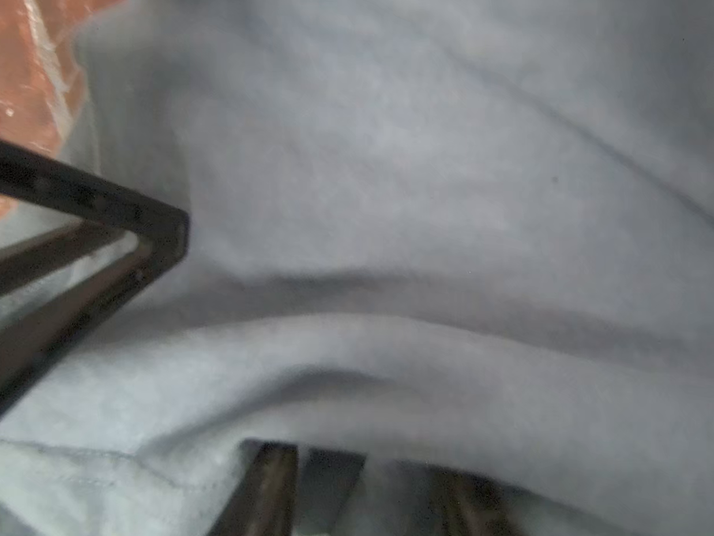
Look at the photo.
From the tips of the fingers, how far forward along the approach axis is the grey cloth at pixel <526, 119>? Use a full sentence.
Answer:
In the pointing direction, the distance still to close between the jaws and the grey cloth at pixel <526, 119> is 3.2 centimetres.
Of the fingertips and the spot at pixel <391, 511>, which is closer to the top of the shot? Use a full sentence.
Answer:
The fingertips are closer to the top edge than the spot at pixel <391, 511>.
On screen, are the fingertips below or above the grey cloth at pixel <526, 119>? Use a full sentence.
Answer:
The fingertips appear below the grey cloth at pixel <526, 119> in the picture.
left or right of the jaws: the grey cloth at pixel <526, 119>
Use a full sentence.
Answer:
The grey cloth at pixel <526, 119> lies to the gripper's right.
